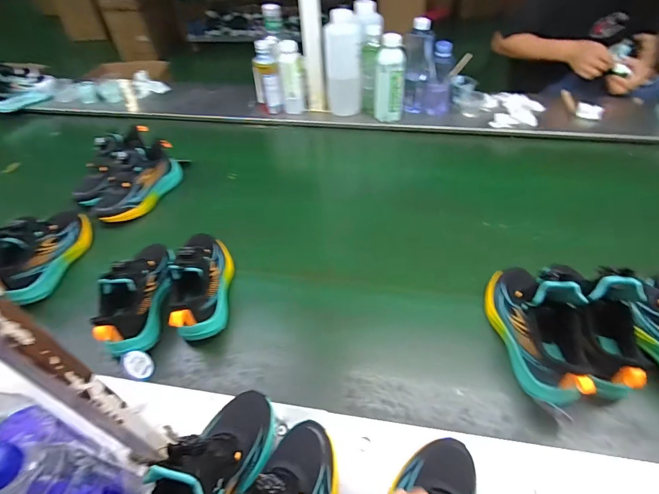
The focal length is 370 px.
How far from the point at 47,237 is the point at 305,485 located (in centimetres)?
62.2

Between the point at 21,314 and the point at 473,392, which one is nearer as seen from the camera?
the point at 21,314

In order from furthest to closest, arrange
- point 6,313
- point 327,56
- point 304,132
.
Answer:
point 304,132 → point 327,56 → point 6,313

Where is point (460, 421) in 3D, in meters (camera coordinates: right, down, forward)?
(0.176, 0.234, 0.492)

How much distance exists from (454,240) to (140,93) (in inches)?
41.20

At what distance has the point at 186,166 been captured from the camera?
3.039 feet

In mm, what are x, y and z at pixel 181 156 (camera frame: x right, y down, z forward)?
(-356, -219, 907)

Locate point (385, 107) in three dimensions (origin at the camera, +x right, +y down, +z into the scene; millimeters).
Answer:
(147, -367, 968)

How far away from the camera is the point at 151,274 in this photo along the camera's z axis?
61.6cm

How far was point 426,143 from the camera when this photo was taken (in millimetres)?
1047

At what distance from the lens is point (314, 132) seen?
3.552ft

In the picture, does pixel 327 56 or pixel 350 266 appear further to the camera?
pixel 350 266

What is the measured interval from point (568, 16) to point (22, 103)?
1.63 m

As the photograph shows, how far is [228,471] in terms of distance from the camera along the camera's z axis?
390 mm

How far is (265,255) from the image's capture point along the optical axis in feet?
3.54

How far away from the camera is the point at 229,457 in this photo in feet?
1.30

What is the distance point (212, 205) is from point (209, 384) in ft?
1.80

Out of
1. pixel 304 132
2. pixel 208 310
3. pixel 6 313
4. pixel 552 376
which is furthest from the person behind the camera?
pixel 304 132

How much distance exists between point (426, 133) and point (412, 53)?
208 mm

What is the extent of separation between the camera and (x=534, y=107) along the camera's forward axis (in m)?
1.00

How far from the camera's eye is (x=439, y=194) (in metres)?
1.07

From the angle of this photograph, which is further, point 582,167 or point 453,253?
point 453,253

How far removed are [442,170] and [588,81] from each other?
1.609ft
